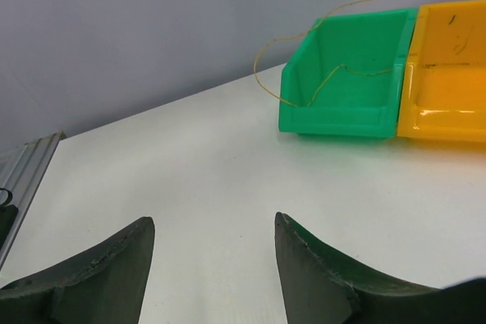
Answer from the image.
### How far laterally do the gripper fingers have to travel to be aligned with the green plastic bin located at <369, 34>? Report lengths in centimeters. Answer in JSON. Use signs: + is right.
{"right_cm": 19.3}

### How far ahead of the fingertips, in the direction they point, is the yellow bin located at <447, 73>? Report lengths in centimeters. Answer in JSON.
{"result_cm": 27.0}

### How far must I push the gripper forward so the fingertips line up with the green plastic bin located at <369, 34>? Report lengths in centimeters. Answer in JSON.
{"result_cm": 32.7}

